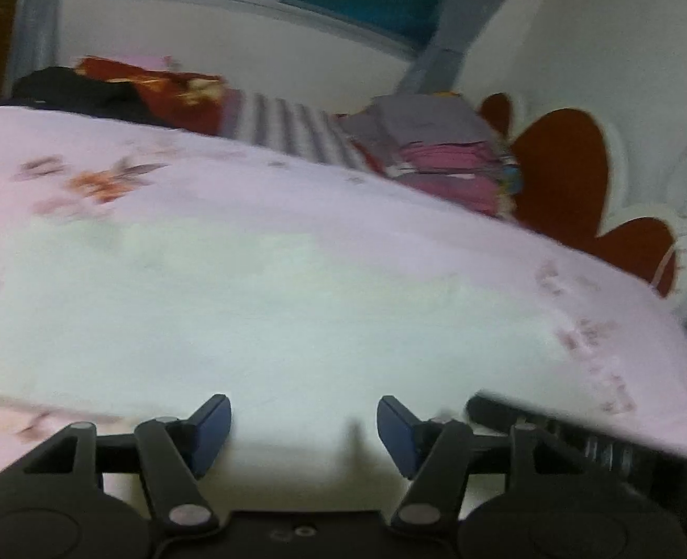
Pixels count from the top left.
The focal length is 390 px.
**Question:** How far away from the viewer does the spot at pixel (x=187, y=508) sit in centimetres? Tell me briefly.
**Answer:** About 5.6cm.

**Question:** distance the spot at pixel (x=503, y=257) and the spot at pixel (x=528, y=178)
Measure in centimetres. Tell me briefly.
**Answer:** approx 119.8cm

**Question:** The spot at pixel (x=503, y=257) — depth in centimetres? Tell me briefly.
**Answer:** 47.3cm or so.

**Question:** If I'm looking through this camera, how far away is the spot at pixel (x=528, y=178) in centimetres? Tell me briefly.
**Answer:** 145.3cm, roughly.

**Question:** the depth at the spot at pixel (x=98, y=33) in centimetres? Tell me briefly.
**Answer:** Somewhere near 120.0cm.

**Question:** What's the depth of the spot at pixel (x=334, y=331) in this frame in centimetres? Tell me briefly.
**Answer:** I'd say 24.2cm.

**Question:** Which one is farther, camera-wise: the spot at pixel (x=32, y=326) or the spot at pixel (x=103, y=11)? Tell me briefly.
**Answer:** The spot at pixel (x=103, y=11) is further away.

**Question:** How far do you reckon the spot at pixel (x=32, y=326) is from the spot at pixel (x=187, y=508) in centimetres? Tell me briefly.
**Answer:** I'd say 16.8cm.

